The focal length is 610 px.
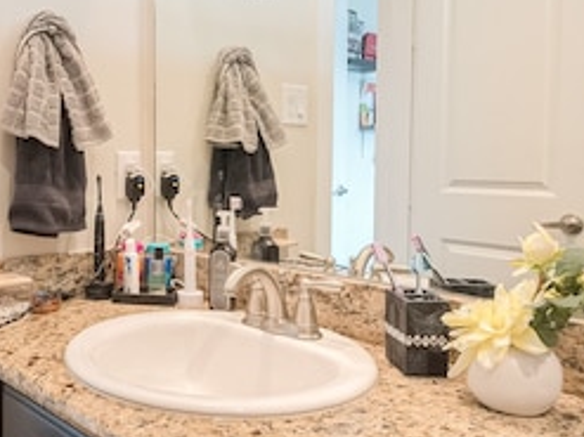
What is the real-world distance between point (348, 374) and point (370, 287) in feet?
0.83

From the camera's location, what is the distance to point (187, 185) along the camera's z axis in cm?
146

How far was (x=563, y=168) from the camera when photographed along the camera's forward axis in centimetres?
99

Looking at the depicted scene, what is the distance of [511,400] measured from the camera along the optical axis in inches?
32.7

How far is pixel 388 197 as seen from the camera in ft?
3.85

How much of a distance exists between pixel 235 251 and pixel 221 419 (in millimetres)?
666

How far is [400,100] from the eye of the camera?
1150mm

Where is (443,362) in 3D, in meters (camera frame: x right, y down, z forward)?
(0.19, 0.20, 0.97)

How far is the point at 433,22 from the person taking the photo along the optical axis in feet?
3.59

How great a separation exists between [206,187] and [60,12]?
20.5 inches

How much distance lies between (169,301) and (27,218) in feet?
1.14

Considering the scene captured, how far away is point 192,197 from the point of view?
1.46 m

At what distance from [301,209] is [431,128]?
1.03 ft

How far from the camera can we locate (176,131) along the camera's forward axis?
1.45m

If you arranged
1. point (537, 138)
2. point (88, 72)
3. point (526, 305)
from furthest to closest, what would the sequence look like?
point (88, 72)
point (537, 138)
point (526, 305)

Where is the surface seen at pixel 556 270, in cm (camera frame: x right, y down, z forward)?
(30, 6, 86)

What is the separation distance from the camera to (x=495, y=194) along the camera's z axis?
3.47ft

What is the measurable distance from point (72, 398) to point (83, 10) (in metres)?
0.90

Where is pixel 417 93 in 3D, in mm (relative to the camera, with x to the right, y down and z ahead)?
(193, -216, 1129)

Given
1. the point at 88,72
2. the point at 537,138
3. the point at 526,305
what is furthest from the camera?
the point at 88,72

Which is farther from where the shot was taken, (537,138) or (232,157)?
(232,157)

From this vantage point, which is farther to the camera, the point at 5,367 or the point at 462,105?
the point at 462,105

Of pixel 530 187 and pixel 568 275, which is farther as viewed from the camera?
pixel 530 187
